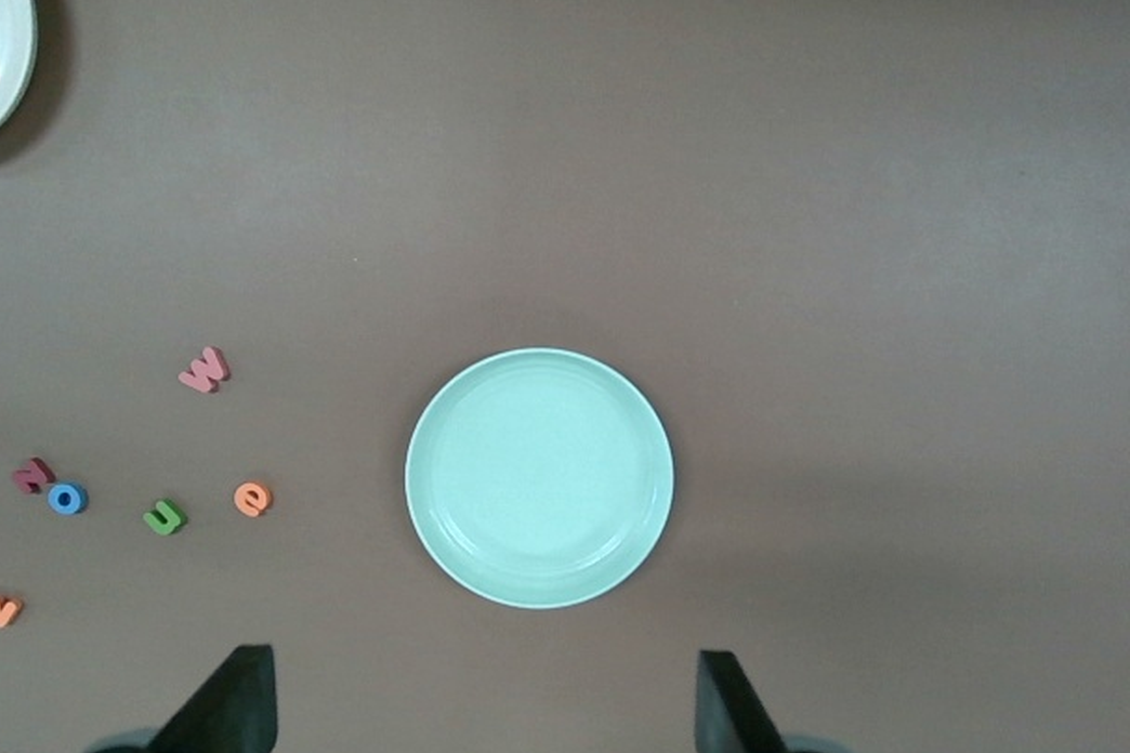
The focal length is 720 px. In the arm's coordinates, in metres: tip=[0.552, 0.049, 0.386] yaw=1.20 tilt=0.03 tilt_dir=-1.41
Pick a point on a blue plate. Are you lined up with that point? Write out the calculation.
Blue plate: pixel (541, 476)
Going straight down, the gripper lands at: (534, 416)
Error right in the picture ≈ 0.005 m
Error up in the picture ≈ -0.047 m
Picture right, in the arm's axes = (cos(yaw), sin(yaw)) = (cos(1.20), sin(1.20)) = (0.362, 0.932)
Picture up, in the arm's axes = (-sin(yaw), cos(yaw)) = (-0.932, 0.362)
Move = error right × picture right + error up × picture up = 0.005 × (0.362, 0.932) + (-0.047) × (-0.932, 0.362) = (0.046, -0.012) m
New position = tip + move = (0.552, 0.049) + (0.046, -0.012) = (0.598, 0.037) m
Length of the move = √(0.046² + (-0.012)²) = 0.048 m
Lined up (within 0.02 m)? 0.048 ≥ 0.02, so no
